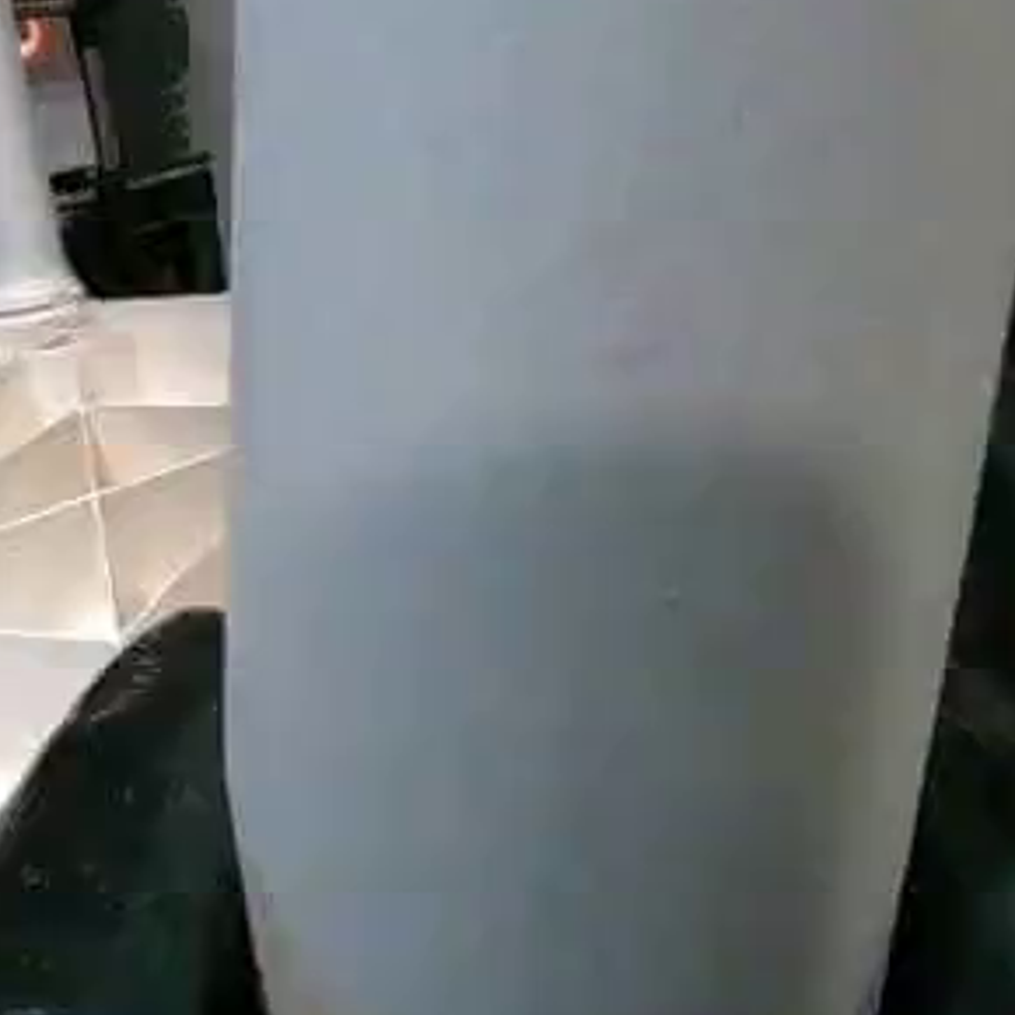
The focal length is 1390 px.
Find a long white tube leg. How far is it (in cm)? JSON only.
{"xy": [649, 29], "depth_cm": 4.7}
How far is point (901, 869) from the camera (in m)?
0.066
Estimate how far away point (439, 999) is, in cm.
6.2
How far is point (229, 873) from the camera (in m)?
0.066
